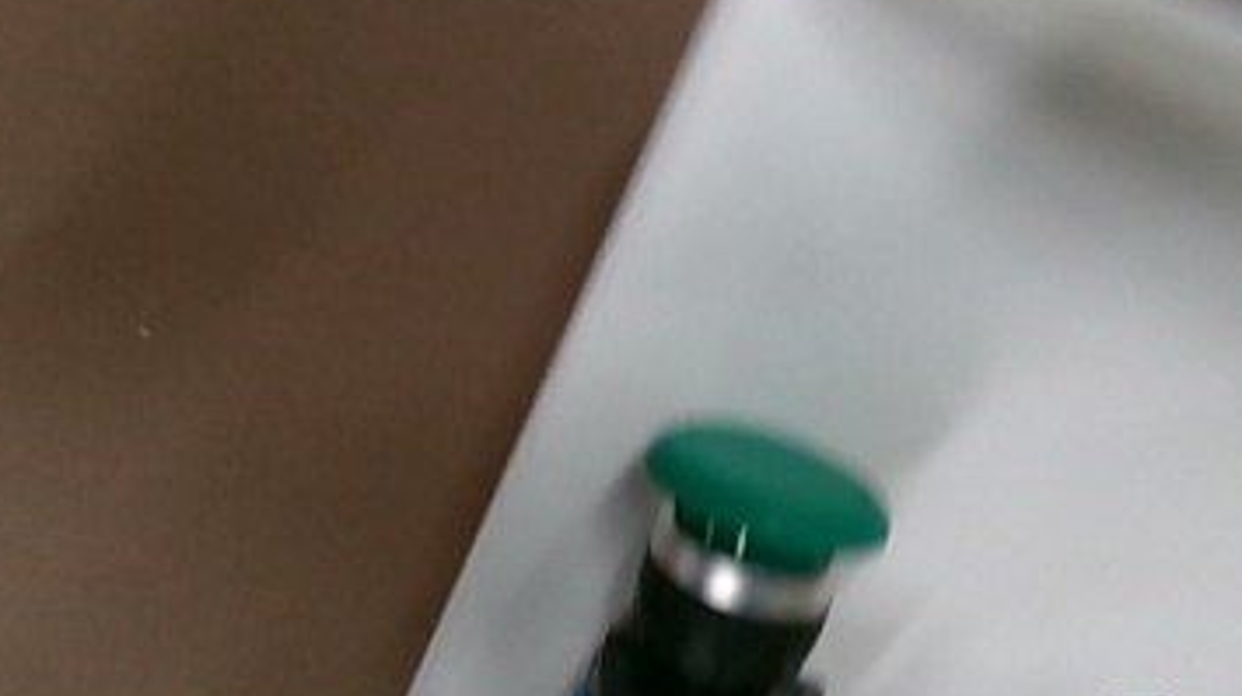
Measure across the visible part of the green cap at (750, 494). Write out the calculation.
True span ≈ 4.6 cm
Edge pixels: (649, 457), (879, 541)
Span in pixels = √((879 - 649)² + (541 - 457)²) = 245 px
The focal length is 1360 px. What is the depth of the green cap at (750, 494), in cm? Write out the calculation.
Depth = focal length · true span / span in pixels = 1360 · 4.6 / 245 = 25.5 cm
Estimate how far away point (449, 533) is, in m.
0.296
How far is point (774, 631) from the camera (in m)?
0.250
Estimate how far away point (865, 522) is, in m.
0.254
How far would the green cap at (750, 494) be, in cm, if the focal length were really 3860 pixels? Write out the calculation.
Depth = focal length · true span / span in pixels = 3860 · 4.6 / 245 = 72.5 cm
